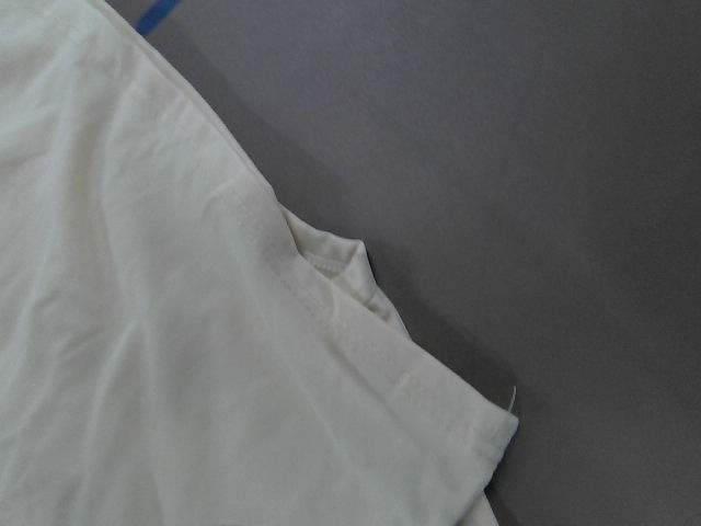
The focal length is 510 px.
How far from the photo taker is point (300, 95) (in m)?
0.241

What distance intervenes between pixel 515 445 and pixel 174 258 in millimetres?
175

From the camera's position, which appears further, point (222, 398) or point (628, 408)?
point (222, 398)

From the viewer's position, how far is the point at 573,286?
0.208m

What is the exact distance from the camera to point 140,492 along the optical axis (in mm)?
239

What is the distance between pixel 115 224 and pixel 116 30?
0.313 feet

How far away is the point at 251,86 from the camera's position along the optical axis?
24.7 cm

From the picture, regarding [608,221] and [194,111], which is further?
[194,111]

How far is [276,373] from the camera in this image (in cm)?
22.9

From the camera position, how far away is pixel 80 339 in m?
0.253

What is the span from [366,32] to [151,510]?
9.65 inches

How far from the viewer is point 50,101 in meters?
0.255

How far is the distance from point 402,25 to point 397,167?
0.215 ft

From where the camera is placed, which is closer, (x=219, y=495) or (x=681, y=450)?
(x=681, y=450)

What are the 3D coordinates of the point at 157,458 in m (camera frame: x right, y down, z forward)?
(-0.091, 0.093, 0.237)

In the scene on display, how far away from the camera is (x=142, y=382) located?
0.794 ft

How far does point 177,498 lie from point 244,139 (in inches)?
6.75

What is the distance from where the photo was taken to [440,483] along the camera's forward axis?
211 millimetres

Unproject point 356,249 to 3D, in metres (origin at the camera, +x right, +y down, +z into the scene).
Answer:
(0.003, -0.005, 0.227)

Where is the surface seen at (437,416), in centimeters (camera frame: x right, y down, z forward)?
(3.7, 6.6, 21.3)

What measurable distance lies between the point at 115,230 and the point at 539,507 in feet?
0.752
